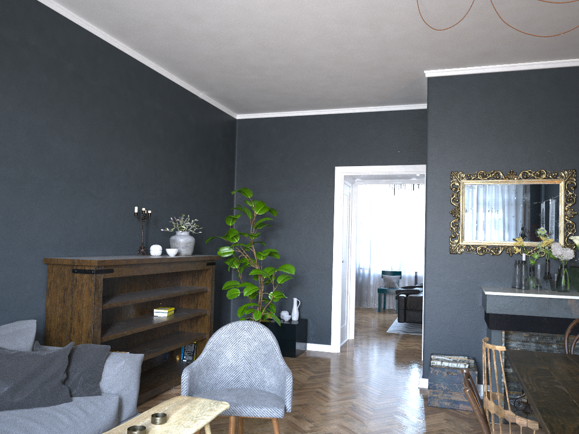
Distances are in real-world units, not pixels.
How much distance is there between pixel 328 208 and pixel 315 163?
59cm

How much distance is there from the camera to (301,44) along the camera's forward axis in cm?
425

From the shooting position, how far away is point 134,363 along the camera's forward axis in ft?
10.1

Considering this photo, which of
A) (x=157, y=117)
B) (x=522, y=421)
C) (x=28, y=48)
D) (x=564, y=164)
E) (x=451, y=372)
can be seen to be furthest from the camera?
(x=157, y=117)

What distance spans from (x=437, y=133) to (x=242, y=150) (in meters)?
2.75

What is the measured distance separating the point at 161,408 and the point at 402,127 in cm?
464

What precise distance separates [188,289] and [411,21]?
305 cm

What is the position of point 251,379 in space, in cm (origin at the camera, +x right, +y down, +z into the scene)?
(-24, 97, 314)

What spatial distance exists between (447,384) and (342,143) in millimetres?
3207

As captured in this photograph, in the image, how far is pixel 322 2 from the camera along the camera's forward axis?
3.49 meters

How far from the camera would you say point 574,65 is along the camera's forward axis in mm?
4420

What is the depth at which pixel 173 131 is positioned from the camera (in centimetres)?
516

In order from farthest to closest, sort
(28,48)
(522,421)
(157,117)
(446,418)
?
(157,117) > (446,418) > (28,48) > (522,421)

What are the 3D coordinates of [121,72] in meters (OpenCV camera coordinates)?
(-1.45, -1.32, 4.35)

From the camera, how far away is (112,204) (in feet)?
14.0

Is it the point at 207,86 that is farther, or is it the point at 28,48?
the point at 207,86

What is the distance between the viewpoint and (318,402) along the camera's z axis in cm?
416

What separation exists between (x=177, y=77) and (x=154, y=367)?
9.57 feet

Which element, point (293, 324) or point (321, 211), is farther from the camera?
point (321, 211)

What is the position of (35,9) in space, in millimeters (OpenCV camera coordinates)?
(-1743, -1483, 3446)

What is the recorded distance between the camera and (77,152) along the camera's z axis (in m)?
3.84

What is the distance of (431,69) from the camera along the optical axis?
15.6 feet

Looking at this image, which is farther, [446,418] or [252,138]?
[252,138]
